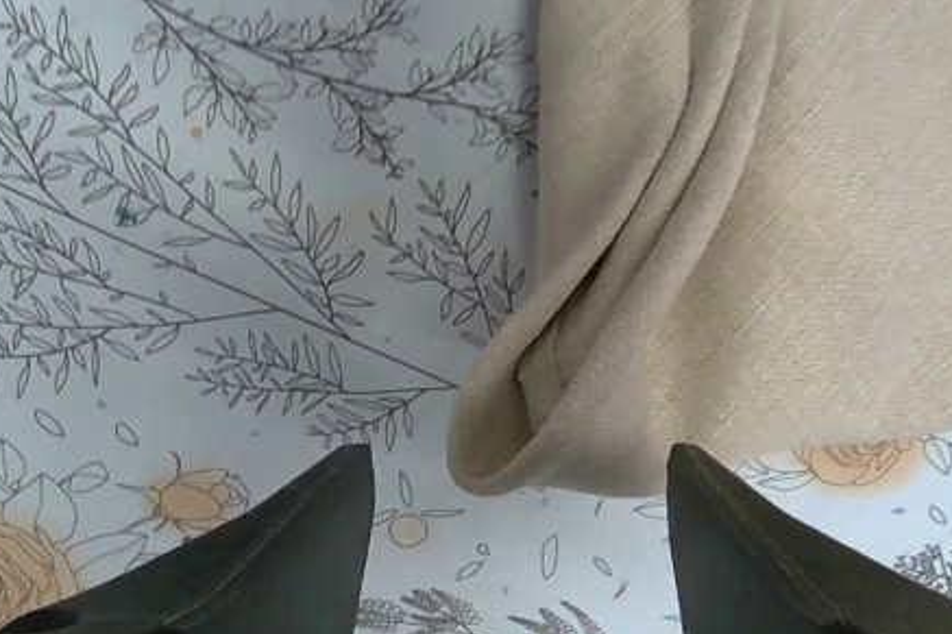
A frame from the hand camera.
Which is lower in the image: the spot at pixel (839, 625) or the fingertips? the spot at pixel (839, 625)
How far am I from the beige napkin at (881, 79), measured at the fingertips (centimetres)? 10 centimeters
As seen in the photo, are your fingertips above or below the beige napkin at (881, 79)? below
